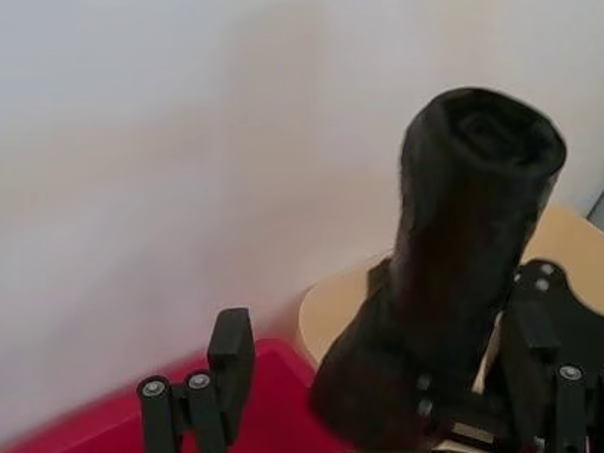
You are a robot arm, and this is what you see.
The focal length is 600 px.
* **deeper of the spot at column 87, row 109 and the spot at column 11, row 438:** spot at column 11, row 438
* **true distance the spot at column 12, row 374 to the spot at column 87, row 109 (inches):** 5
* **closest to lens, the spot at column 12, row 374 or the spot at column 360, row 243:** spot at column 12, row 374
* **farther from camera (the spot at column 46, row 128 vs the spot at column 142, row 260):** spot at column 142, row 260
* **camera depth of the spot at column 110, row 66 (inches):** 9
